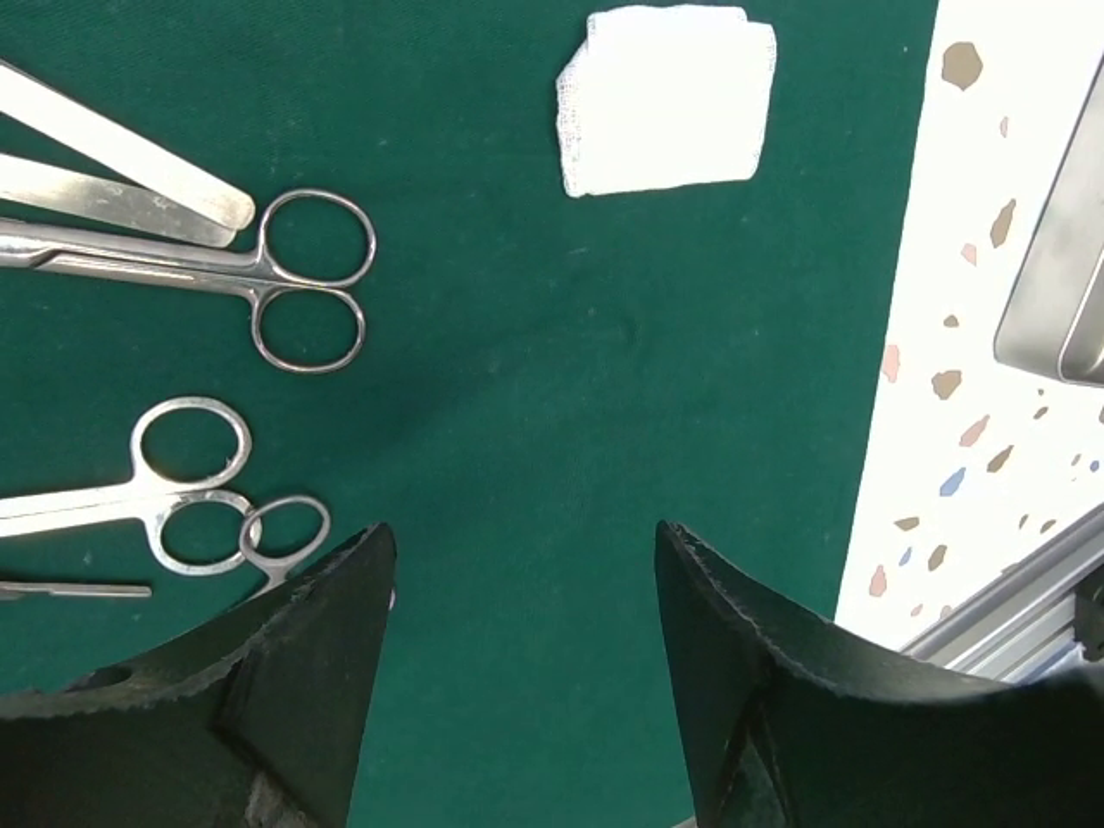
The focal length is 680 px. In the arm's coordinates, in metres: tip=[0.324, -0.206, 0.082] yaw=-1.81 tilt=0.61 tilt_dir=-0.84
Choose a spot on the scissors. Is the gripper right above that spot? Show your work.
Scissors: at (150, 495)
Spot straight below the gripper: (453, 429)
Gap right in the picture ≈ -0.084 m
Gap up in the picture ≈ -0.007 m
Picture right, in the arm's axes = (cos(yaw), sin(yaw)) = (cos(-1.81), sin(-1.81)) = (-0.237, -0.972)
Picture up, in the arm's axes = (-sin(yaw), cos(yaw)) = (0.972, -0.237)
Move = gap right * picture right + gap up * picture up = -0.084 * (-0.237, -0.972) + (-0.007) * (0.972, -0.237) = (0.013, 0.083) m
Target = tip + move = (0.324, -0.206) + (0.013, 0.083) = (0.337, -0.123) m
Length of the move = sqrt(0.013^2 + 0.083^2) = 0.084 m
Lined up (within 0.02 m)? 0.084 >= 0.02, so no
